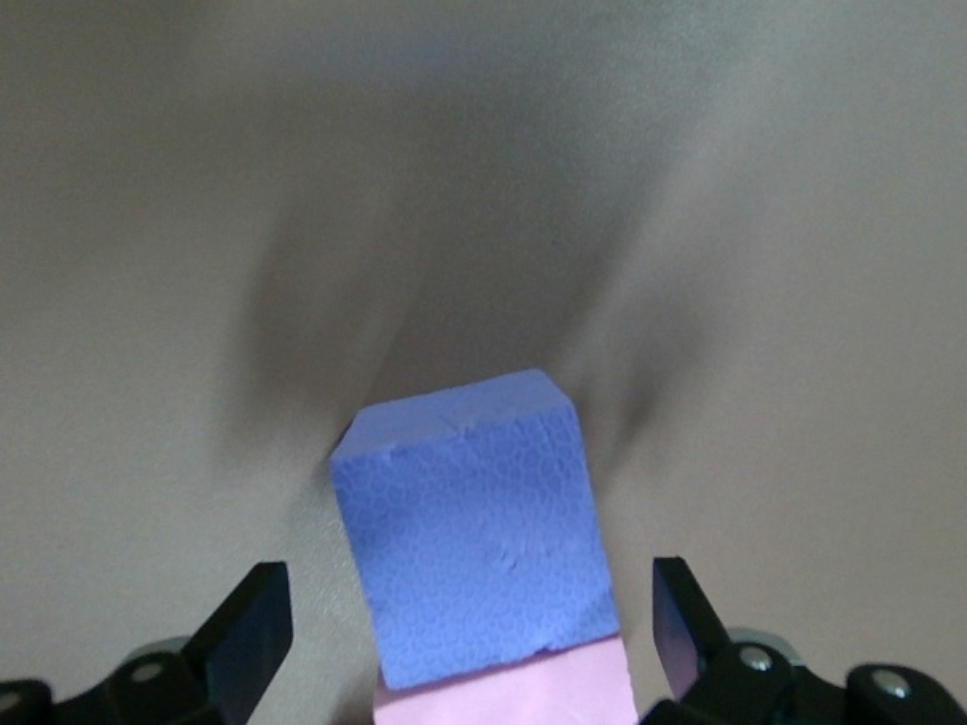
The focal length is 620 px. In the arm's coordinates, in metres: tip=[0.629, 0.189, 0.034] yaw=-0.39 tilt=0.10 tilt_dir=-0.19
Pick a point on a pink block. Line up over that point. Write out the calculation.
Pink block: at (510, 697)
Spot straight below the gripper: (473, 569)
Error right in the image: about 0.008 m
Error up in the image: about -0.023 m
Image right, in the arm's axes = (cos(yaw), sin(yaw)) = (cos(-0.39), sin(-0.39)) = (0.925, -0.380)
Image up, in the arm's axes = (-sin(yaw), cos(yaw)) = (0.380, 0.925)
Move = error right * image right + error up * image up = 0.008 * (0.925, -0.380) + (-0.023) * (0.380, 0.925) = (-0.001, -0.024) m
New position = tip + move = (0.629, 0.189) + (-0.001, -0.024) = (0.628, 0.165) m
Distance to move = sqrt((-0.001)^2 + (-0.024)^2) = 0.024 m
Lined up already (within 0.02 m)? 0.024 >= 0.02, so no
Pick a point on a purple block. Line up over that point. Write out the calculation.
Purple block: at (470, 528)
Spot straight below the gripper: (473, 569)
Error right in the image: about -0.001 m
Error up in the image: about 0.020 m
Image right, in the arm's axes = (cos(yaw), sin(yaw)) = (cos(-0.39), sin(-0.39)) = (0.925, -0.380)
Image up, in the arm's axes = (-sin(yaw), cos(yaw)) = (0.380, 0.925)
Move = error right * image right + error up * image up = -0.001 * (0.925, -0.380) + 0.020 * (0.380, 0.925) = (0.007, 0.019) m
New position = tip + move = (0.629, 0.189) + (0.007, 0.019) = (0.636, 0.208) m
Distance to move = sqrt(0.007^2 + 0.019^2) = 0.02025 m
Lined up already (within 0.02 m)? 0.02025 >= 0.02, so no
